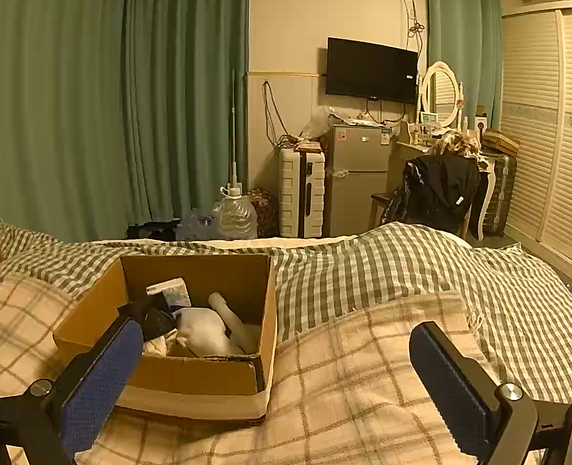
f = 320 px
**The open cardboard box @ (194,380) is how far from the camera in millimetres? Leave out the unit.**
253

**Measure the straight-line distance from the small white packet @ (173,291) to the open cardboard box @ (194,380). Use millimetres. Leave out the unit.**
171

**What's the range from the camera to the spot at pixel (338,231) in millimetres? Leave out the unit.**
2183

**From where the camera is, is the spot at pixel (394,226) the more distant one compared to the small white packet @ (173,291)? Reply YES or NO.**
YES

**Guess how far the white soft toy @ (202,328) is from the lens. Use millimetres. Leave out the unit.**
353

